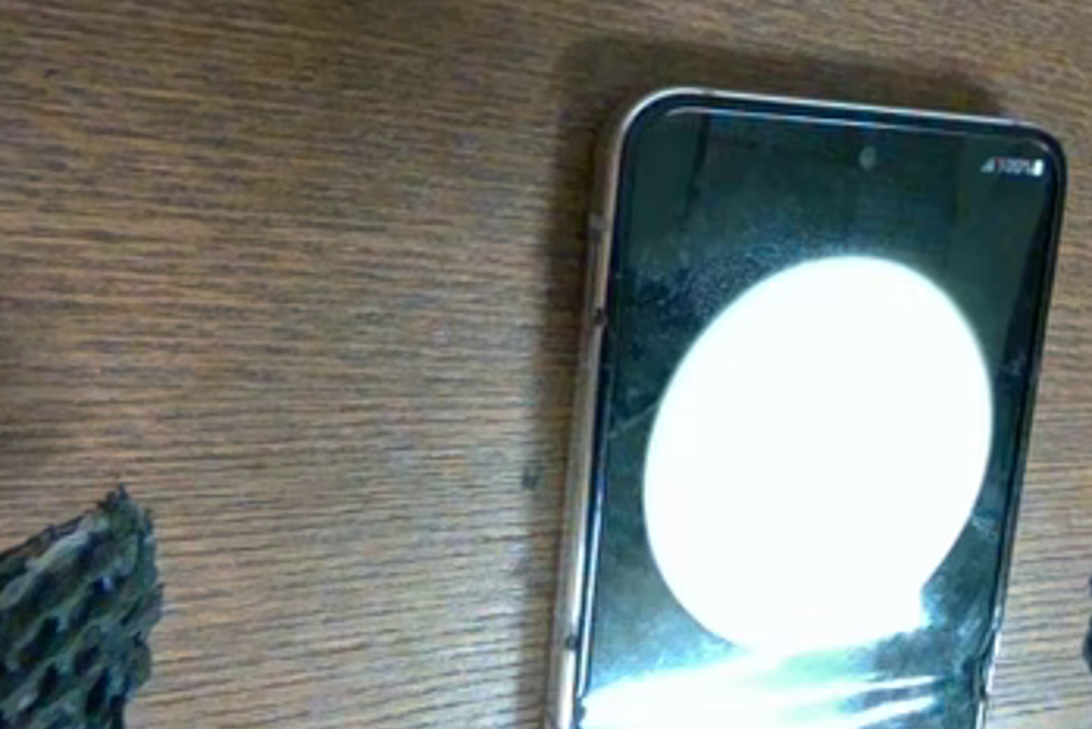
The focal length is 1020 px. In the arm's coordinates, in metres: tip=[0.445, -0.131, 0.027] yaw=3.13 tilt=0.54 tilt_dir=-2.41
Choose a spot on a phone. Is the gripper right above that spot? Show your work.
Phone: at (818, 436)
Going straight down, the gripper lands at: (522, 460)
Gap right in the picture: about 0.039 m
Gap up in the picture: about 0.001 m
Picture right, in the arm's axes = (cos(yaw), sin(yaw)) = (cos(3.13), sin(3.13)) = (-1.000, 0.012)
Picture up, in the arm's axes = (-sin(yaw), cos(yaw)) = (-0.012, -1.000)
Move = gap right * picture right + gap up * picture up = 0.039 * (-1.000, 0.012) + 0.001 * (-0.012, -1.000) = (-0.039, -0.001) m
Target = tip + move = (0.445, -0.131) + (-0.039, -0.001) = (0.406, -0.132) m
Length of the move = sqrt((-0.039)^2 + (-0.001)^2) = 0.039 m
Lined up (within 0.02 m)? 0.039 >= 0.02, so no
